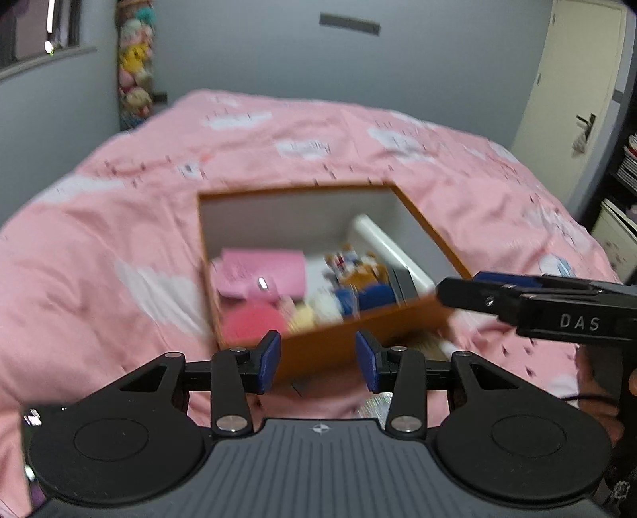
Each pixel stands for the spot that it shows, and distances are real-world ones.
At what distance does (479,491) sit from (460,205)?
0.568 metres

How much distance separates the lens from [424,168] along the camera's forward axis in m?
0.828

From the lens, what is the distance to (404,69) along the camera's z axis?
178.9 centimetres

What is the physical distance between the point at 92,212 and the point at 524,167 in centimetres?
167.9

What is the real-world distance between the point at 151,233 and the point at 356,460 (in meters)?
0.448

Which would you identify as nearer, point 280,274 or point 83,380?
point 83,380

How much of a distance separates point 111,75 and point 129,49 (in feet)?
0.751

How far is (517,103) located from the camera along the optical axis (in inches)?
74.68

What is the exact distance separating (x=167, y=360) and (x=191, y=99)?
1.274m

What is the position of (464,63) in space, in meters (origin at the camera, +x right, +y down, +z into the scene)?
(1.131, -1.574, 1.719)

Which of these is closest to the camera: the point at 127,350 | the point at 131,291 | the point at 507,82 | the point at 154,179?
the point at 127,350

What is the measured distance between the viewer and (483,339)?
37.0 centimetres

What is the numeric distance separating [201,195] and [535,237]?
54.5 centimetres

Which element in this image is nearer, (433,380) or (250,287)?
(433,380)

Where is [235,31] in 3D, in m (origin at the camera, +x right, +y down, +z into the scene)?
(-0.581, -1.614, 1.513)

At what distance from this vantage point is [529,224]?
1.712 feet

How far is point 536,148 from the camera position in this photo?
1868mm

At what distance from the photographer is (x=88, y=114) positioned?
1262 millimetres

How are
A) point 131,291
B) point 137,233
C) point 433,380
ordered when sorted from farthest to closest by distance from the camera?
point 137,233
point 131,291
point 433,380

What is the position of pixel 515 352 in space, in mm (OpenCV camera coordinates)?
(257, 114, 316)

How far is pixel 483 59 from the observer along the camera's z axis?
1.674 metres

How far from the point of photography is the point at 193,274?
381 millimetres

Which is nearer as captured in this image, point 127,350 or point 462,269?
point 127,350
